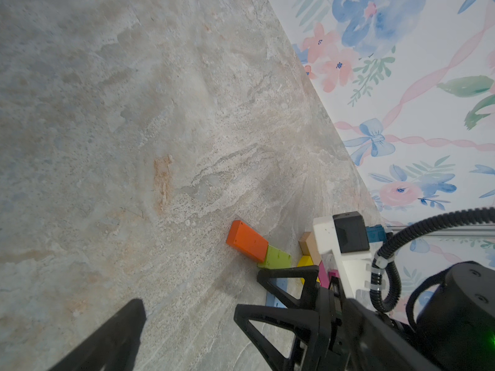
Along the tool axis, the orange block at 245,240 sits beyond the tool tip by 5.4 in.
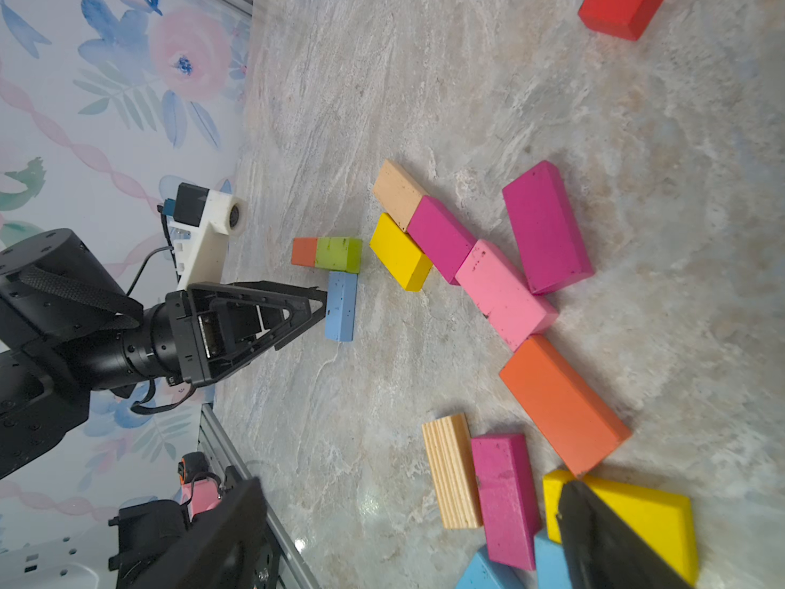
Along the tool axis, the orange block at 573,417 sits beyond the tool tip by 2.6 in.
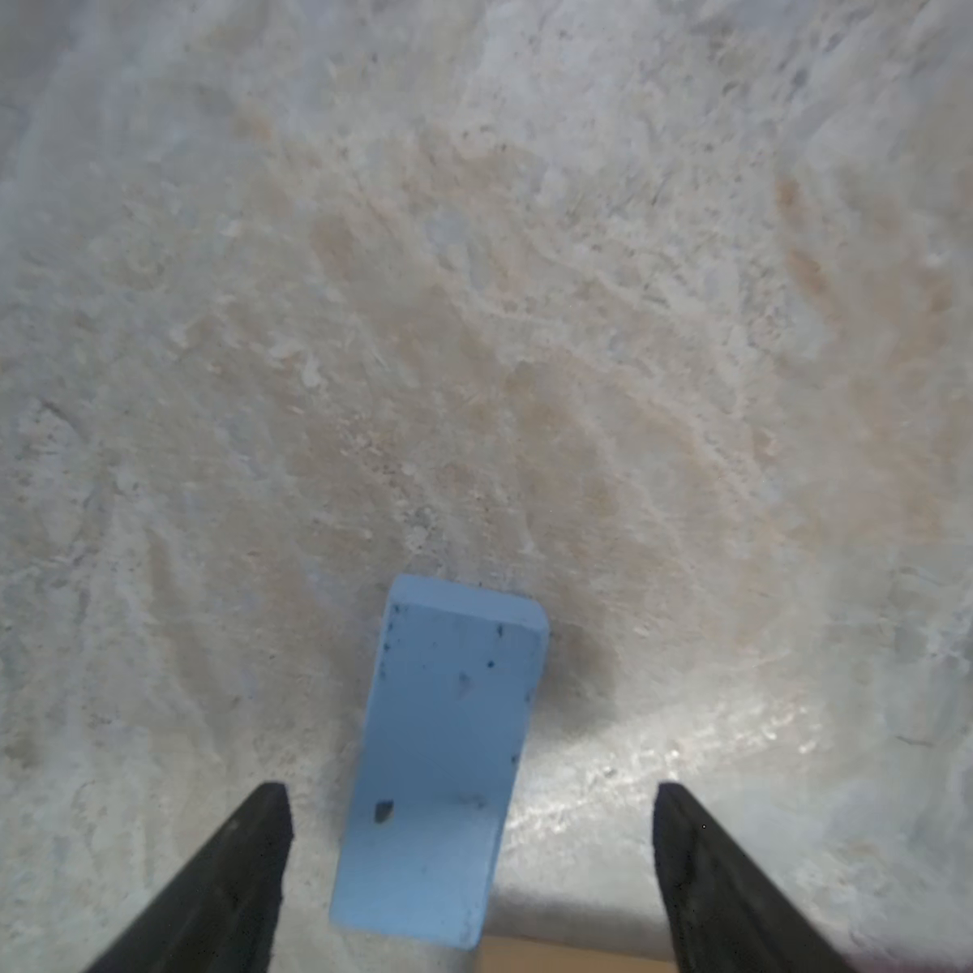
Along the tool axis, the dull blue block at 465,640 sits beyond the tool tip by 0.3 in.
